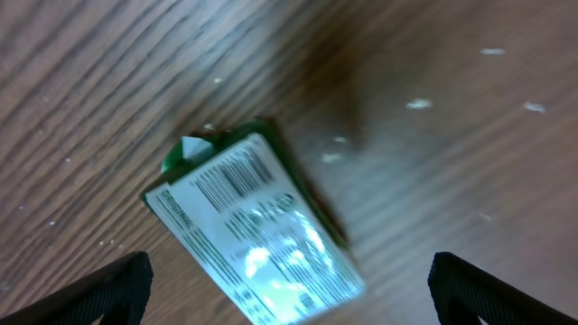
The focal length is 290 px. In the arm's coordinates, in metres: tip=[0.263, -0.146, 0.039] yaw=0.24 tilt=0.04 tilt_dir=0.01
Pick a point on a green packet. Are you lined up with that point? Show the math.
Green packet: pixel (229, 199)
Where the gripper would land: (284, 229)
Offset right in the image ≈ -0.019 m
Offset up in the image ≈ 0.013 m
Image right, in the arm's axes = (cos(yaw), sin(yaw)) = (cos(0.24), sin(0.24)) = (0.971, 0.238)
Image up, in the arm's axes = (-sin(yaw), cos(yaw)) = (-0.238, 0.971)
Move = offset right × image right + offset up × image up = -0.019 × (0.971, 0.238) + 0.013 × (-0.238, 0.971) = (-0.022, 0.008) m
Target = tip + move = (0.263, -0.146) + (-0.022, 0.008) = (0.241, -0.138) m
Length of the move = √((-0.022)² + 0.008²) = 0.023 m
Lined up (within 0.02 m)? 0.023 ≥ 0.02, so no
